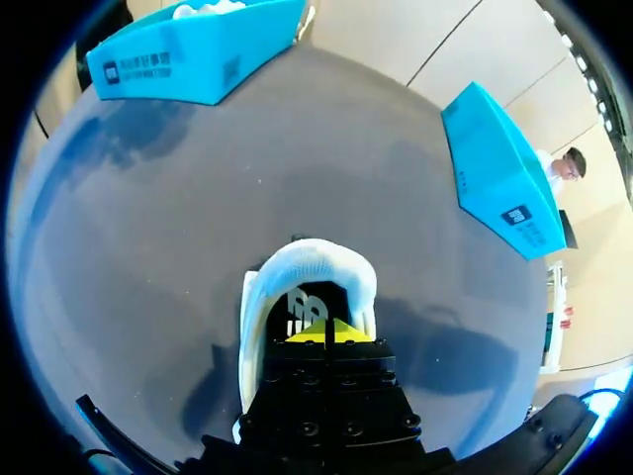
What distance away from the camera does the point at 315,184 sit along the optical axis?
0.221 metres

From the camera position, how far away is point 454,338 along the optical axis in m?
0.230

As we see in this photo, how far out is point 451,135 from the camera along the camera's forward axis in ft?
1.158

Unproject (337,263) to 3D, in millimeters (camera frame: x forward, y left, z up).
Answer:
(92, -3, -9)

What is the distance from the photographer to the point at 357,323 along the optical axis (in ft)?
0.375

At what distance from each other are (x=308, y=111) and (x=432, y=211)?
22.9cm

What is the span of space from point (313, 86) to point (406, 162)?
0.201 metres

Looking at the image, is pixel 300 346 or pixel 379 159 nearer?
pixel 300 346

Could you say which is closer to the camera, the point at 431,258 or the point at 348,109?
the point at 431,258

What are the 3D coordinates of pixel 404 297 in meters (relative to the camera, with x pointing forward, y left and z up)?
(0.219, -0.083, -0.061)

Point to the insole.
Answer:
(302,303)

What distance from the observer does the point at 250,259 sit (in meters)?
0.178

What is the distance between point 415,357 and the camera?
204 millimetres

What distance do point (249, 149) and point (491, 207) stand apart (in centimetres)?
37.1

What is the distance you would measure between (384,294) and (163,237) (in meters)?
0.233

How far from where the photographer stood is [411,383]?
193 mm

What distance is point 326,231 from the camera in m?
0.210
